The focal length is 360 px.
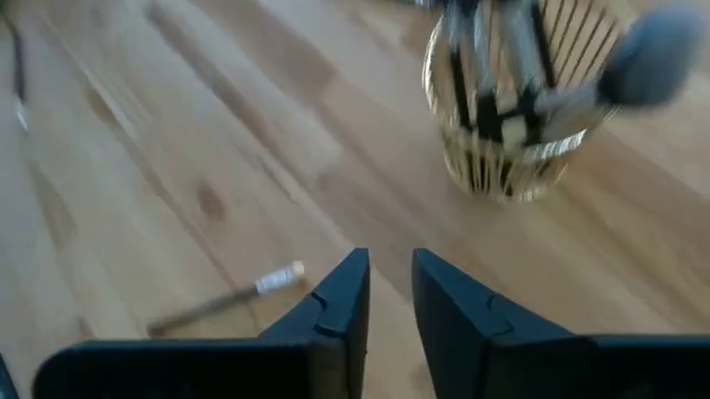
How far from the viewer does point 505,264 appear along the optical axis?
0.220 metres

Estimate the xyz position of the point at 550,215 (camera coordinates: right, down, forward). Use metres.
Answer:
(0.115, 0.009, 0.218)

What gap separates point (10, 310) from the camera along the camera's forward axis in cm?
33.9

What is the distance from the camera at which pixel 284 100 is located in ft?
0.961

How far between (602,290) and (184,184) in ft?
1.028

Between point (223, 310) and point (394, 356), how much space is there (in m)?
0.134

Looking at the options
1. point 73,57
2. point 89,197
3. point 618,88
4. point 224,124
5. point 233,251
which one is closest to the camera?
point 618,88

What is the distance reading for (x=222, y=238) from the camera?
28.5 centimetres

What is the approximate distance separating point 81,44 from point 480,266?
462mm

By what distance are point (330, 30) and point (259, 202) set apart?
0.494 feet

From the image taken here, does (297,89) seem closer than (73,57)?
Yes

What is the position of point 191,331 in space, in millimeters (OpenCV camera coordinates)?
(-132, 101, 277)

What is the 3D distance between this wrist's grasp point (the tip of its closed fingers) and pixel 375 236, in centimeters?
13.9

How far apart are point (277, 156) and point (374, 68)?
0.101 m

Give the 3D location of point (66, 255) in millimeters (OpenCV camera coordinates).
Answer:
(-276, 51, 333)

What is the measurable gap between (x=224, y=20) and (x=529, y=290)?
1.108ft

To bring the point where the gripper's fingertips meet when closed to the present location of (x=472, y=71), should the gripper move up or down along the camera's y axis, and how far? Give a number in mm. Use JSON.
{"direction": "up", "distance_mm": 76}

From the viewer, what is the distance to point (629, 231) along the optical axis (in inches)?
8.06

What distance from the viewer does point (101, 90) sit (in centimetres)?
36.3

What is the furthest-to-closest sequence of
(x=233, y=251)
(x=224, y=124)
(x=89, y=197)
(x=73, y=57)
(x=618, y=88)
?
(x=73, y=57) > (x=89, y=197) > (x=224, y=124) > (x=233, y=251) > (x=618, y=88)

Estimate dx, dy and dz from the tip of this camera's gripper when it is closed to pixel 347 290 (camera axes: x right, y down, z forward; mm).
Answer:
(-13, 0, -34)

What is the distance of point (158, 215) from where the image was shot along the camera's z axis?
1.014ft

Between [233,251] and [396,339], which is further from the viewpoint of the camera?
[233,251]

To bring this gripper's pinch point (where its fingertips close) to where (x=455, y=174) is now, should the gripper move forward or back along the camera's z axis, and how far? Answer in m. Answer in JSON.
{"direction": "forward", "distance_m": 0.119}

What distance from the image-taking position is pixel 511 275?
218mm

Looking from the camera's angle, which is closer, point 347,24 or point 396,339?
point 396,339

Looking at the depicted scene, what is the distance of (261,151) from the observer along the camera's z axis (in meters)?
0.290
